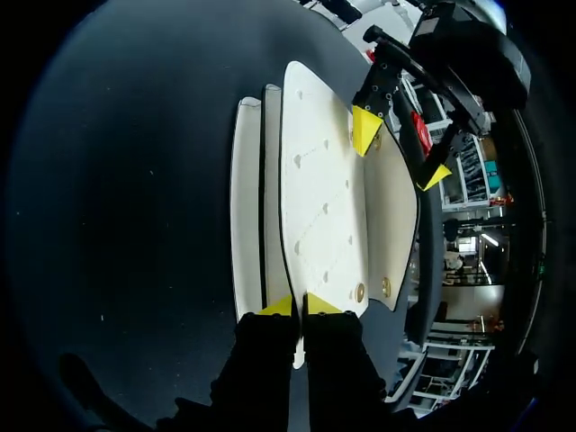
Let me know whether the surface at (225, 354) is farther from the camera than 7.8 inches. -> No
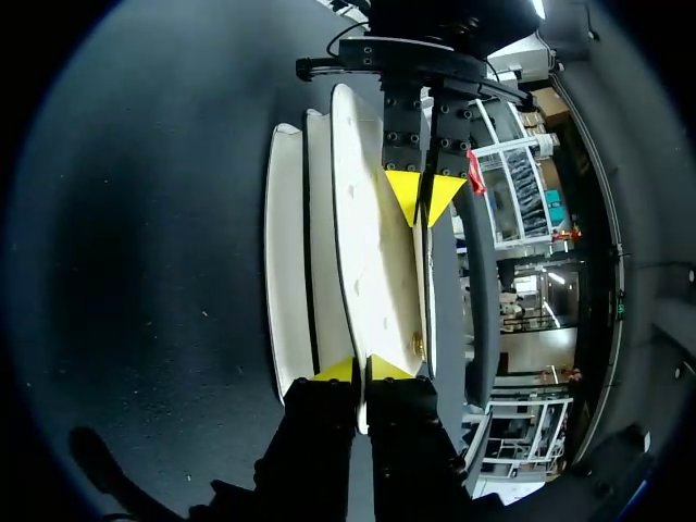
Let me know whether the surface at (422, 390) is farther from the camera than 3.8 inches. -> No
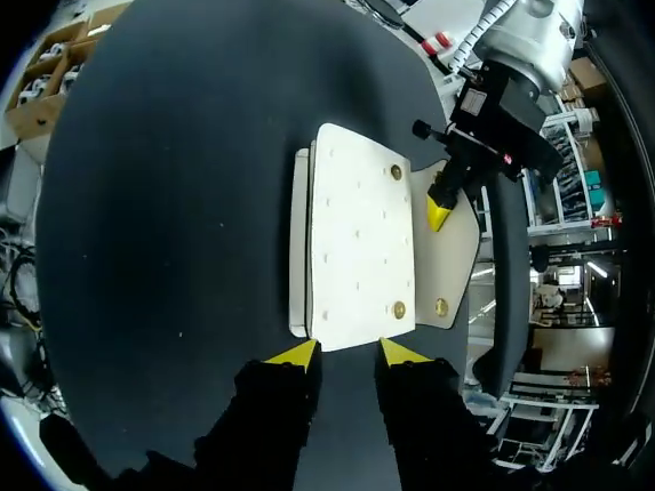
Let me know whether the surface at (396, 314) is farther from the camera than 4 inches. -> Yes
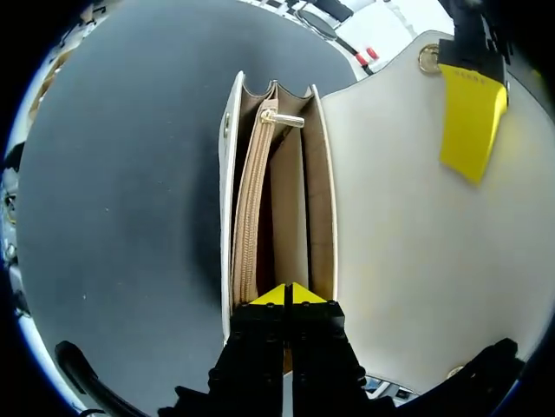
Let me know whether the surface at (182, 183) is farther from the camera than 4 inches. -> Yes
